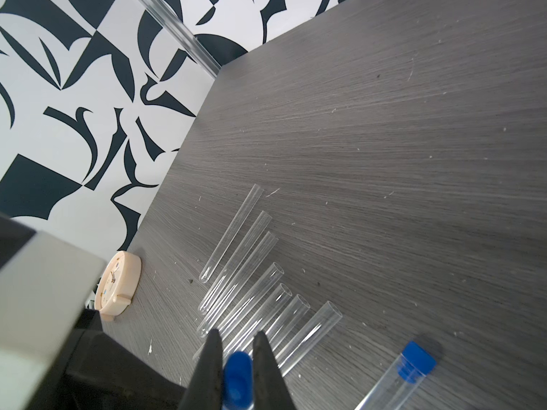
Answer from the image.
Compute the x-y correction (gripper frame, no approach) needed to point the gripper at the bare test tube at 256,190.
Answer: 1.3 centimeters right and 5.1 centimeters down
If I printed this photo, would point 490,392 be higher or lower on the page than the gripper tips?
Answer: lower
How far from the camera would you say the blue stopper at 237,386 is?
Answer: 6.5 centimeters
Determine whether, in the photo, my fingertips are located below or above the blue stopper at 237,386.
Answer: above
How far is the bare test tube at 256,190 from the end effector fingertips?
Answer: 26.7 centimeters
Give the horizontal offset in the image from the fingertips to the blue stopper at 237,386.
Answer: 0.3 centimeters left
